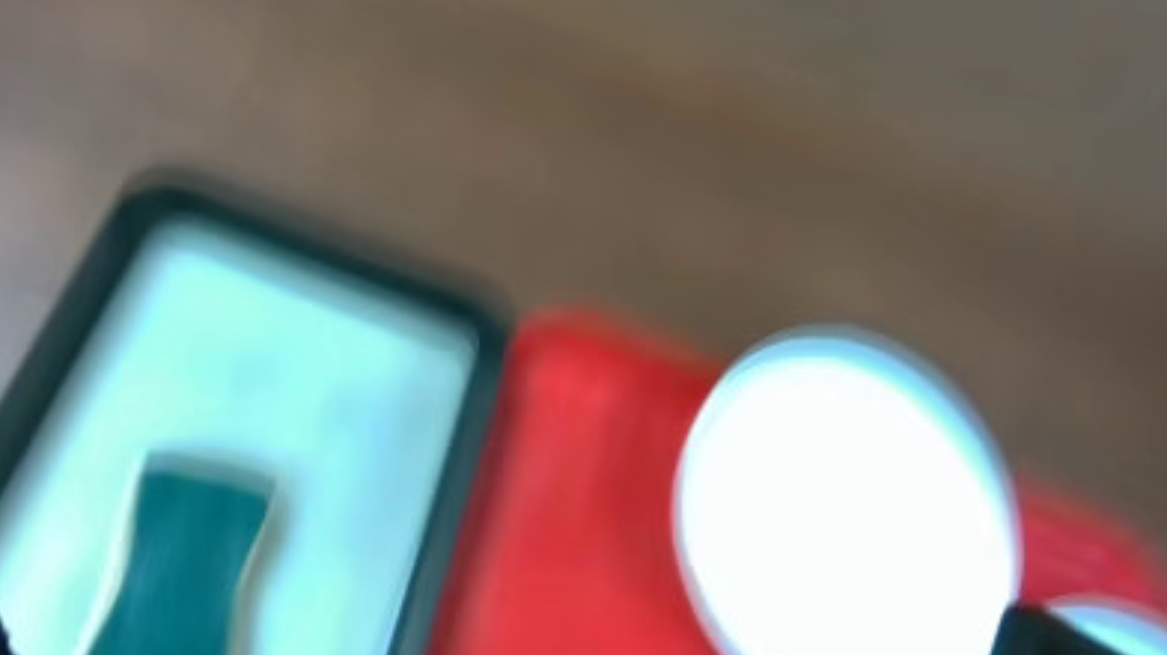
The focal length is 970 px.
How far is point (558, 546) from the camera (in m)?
0.45
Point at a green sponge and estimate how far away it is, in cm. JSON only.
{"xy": [162, 644], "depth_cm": 36.9}
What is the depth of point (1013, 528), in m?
0.54
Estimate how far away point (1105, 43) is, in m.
0.57
